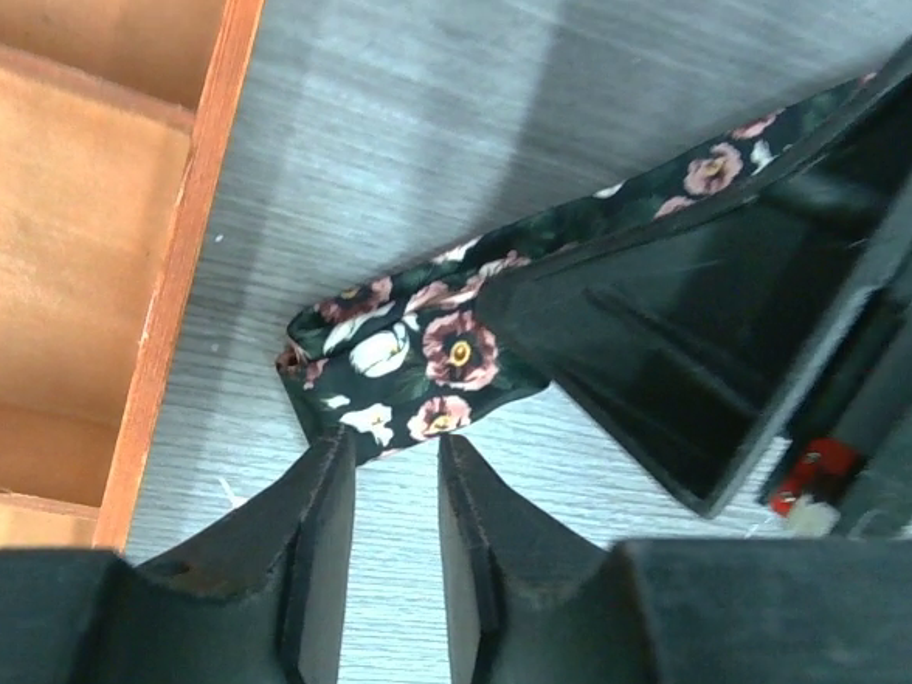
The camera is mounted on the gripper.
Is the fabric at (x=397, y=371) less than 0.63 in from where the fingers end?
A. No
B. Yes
A.
